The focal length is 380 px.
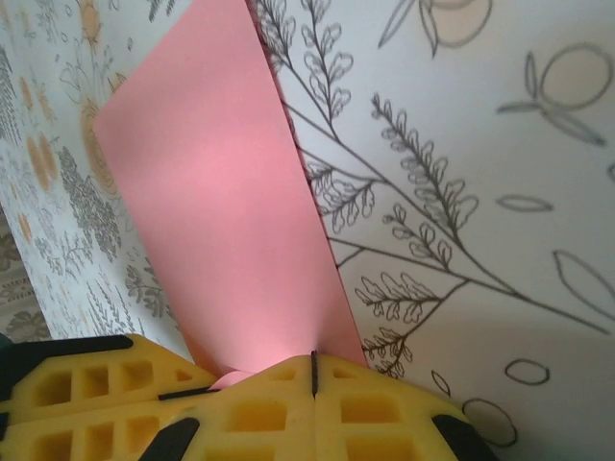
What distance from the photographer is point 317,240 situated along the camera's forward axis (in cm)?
8.1

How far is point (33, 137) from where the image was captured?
0.254 meters

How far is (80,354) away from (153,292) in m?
0.046

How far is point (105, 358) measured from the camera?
126 mm

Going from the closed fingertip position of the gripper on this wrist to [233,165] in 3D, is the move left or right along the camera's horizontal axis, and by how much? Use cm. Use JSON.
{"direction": "left", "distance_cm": 2.1}

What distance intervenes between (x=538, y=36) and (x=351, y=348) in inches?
2.59

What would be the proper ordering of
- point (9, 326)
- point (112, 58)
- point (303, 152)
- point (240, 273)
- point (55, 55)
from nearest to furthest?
point (303, 152), point (240, 273), point (112, 58), point (55, 55), point (9, 326)

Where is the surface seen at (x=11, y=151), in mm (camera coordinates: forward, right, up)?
(335, -270, 71)

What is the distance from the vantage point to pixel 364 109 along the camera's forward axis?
0.208ft

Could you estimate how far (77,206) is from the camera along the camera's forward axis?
0.728ft

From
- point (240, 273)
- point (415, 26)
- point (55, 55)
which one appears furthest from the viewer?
point (55, 55)

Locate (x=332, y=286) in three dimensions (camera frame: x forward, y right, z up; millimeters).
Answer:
(82, 5, -12)

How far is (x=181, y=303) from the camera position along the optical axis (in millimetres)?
146

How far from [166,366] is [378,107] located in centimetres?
11.6

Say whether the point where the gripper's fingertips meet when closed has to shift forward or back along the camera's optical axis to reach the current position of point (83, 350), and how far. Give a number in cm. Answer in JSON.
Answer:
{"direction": "forward", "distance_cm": 3.3}

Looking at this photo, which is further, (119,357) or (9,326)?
(9,326)

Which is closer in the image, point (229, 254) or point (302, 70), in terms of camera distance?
point (302, 70)

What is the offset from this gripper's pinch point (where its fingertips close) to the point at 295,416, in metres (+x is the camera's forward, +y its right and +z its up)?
(-0.030, -0.004, 0.004)

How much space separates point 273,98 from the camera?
7.8 cm

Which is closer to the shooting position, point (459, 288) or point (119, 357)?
point (459, 288)

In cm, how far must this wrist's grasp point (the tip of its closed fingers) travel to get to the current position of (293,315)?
1.5

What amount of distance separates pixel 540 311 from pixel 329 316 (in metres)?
0.044

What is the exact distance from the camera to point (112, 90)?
0.135 metres

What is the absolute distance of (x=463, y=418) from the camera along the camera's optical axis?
0.061 metres

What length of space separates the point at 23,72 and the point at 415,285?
26.3 cm

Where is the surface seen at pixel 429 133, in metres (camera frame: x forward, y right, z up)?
(0.057, 0.018, 0.015)

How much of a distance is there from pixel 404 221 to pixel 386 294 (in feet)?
0.052
